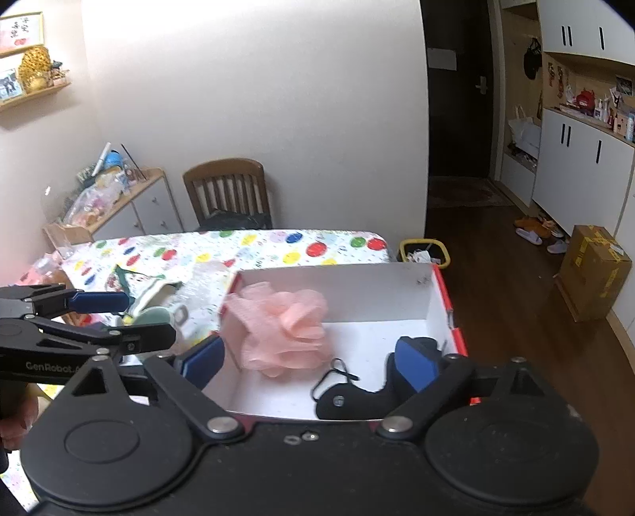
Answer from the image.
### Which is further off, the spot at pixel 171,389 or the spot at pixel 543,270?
The spot at pixel 543,270

